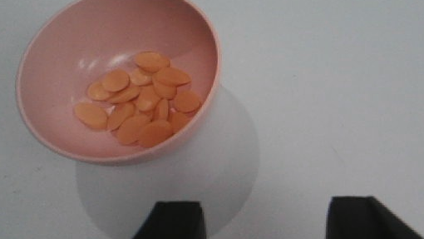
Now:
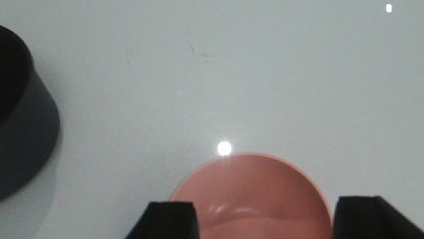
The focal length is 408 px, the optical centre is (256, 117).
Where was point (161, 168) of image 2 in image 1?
[18, 36]
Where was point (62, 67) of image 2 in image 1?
out of view
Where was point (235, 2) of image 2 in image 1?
out of view
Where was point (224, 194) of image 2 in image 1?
[84, 27]
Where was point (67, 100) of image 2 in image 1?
out of view
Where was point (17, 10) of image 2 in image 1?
out of view
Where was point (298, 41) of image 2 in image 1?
out of view
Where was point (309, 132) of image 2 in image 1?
out of view
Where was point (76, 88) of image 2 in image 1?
out of view
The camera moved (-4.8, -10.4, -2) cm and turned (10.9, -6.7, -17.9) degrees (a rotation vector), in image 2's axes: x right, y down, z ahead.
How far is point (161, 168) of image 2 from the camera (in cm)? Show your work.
Match in image 1: (18, 36)
Lens distortion: small
Without the rotation = (18, 36) rotated by (-10.9, 6.7, 17.9) degrees = (105, 60)
Parallax in y = 60 − 168 = -108 px
Pixels from centre = 60 − 117 = -57 px
Depth = (focal length × move down − pixels from centre × move ahead) / parallax = (408 × (-10.4) − (-57) × (-2)) / (-108) = (-4243.2 − 114) / (-108) = -4357.2 / (-108) = 40.3 cm
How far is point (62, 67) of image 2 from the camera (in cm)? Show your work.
Match in image 1: out of view, so can't triangulate
Estimated depth ≈ 48.7 cm
